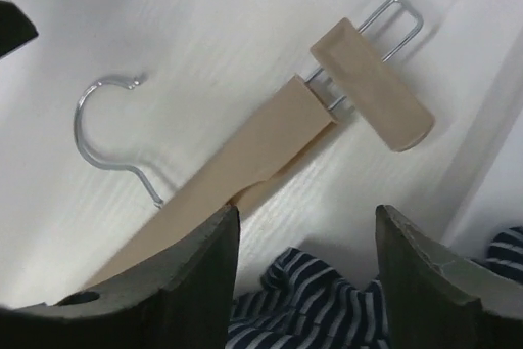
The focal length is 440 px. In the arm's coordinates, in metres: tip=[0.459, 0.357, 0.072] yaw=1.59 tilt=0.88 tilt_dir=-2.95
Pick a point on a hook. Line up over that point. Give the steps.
Hook: pixel (119, 80)
Spot straight below the gripper: (332, 196)
Error right in the image ≈ -0.112 m
Error up in the image ≈ 0.058 m
Image right, in the arm's axes = (cos(yaw), sin(yaw)) = (cos(1.59), sin(1.59)) = (-0.019, 1.000)
Image up, in the arm's axes = (-sin(yaw), cos(yaw)) = (-1.000, -0.019)
Move = error right × image right + error up × image up = -0.112 × (-0.019, 1.000) + 0.058 × (-1.000, -0.019) = (-0.056, -0.113) m
New position = tip + move = (0.459, 0.357) + (-0.056, -0.113) = (0.403, 0.244) m
Distance to move = √((-0.056)² + (-0.113)²) = 0.126 m
Lined up to begin with (within 0.02 m)? 0.126 ≥ 0.02, so no
